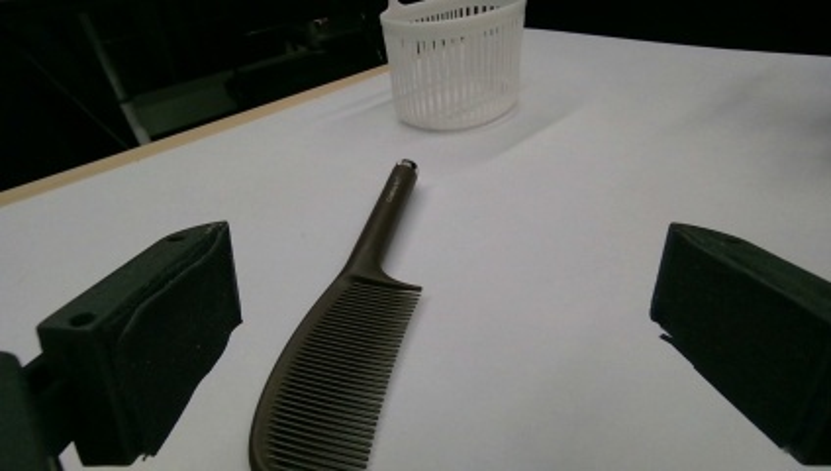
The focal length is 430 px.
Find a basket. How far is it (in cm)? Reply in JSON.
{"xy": [451, 38], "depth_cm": 32.8}
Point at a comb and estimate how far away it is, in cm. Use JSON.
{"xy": [322, 399], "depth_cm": 17.4}
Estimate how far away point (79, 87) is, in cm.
137.7
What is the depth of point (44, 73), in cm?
130.4
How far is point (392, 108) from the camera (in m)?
0.45
